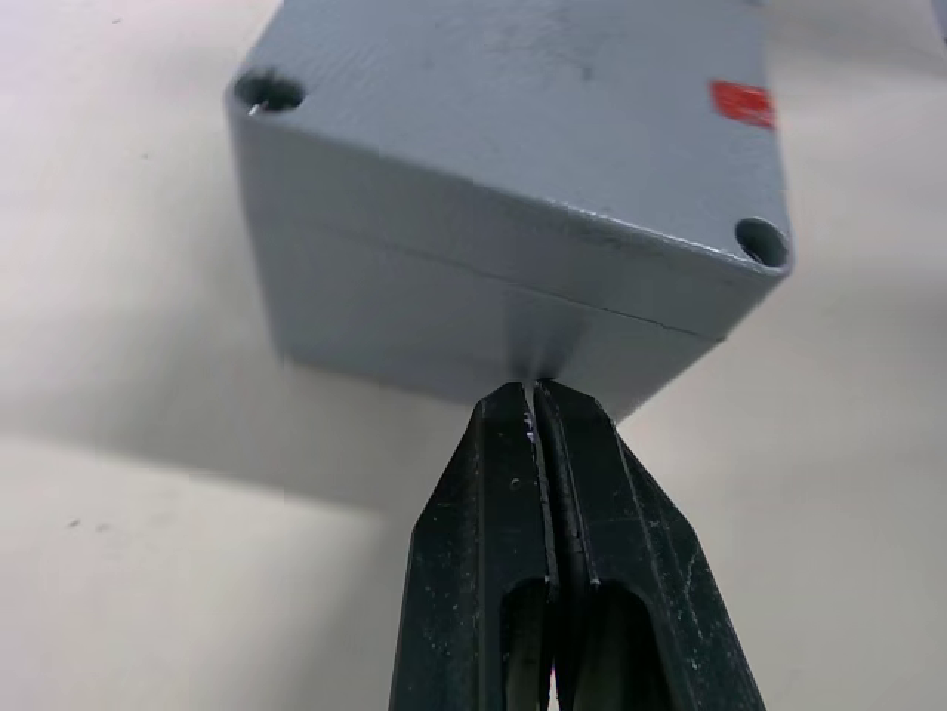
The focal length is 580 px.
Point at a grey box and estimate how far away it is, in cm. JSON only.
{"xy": [497, 191], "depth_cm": 6.4}
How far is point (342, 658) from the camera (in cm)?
8.7
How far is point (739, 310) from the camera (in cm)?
7.5
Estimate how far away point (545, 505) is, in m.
0.065
